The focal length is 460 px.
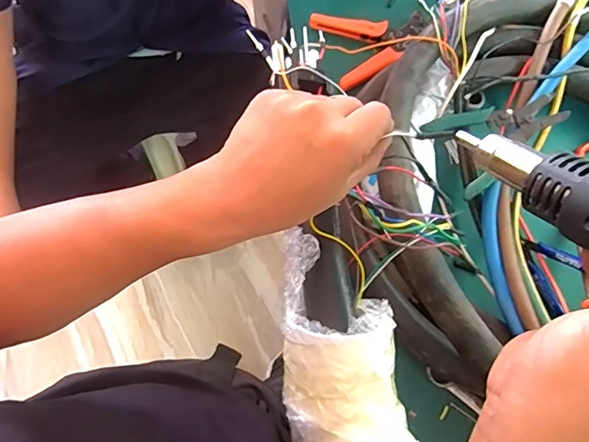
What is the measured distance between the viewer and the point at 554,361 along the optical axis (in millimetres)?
207

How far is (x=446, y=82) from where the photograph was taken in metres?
0.606

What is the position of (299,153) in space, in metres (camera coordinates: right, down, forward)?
(0.002, -0.037, 0.255)

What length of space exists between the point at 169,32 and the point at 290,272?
68.6cm

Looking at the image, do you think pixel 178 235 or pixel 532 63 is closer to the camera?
pixel 178 235

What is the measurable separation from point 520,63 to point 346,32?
0.240 m

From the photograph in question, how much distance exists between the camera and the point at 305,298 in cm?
37.8

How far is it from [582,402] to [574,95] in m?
0.594

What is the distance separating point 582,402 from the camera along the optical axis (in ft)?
0.646

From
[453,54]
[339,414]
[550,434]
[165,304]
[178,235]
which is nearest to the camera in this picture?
[550,434]

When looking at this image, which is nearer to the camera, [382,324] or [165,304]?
[382,324]

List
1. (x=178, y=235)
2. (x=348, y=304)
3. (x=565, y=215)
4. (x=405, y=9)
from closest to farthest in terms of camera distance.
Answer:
(x=565, y=215)
(x=178, y=235)
(x=348, y=304)
(x=405, y=9)

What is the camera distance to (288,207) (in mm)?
267

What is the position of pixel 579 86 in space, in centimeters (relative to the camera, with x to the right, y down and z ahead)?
(39.0, -18.5, 65.9)

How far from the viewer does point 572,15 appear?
0.639 m

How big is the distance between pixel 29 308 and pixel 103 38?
0.698 m

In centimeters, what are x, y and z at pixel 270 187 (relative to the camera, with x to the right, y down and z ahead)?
(-1.4, -1.9, 26.3)

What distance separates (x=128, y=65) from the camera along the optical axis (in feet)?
2.916

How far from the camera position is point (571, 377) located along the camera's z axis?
201mm

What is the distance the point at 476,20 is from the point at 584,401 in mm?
556

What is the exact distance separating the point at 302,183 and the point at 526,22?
21.64 inches

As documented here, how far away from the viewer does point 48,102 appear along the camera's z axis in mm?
858

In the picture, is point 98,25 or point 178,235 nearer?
point 178,235
